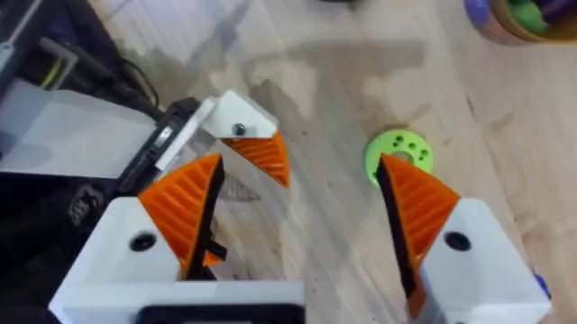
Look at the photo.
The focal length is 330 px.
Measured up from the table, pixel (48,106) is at 10.5 inches.
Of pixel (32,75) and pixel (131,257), pixel (32,75) is lower.
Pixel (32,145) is 10.6 inches above the table.
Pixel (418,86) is 0.0 inches above the table.
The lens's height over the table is 17.5 inches.
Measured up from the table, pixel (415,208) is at 13.4 inches.
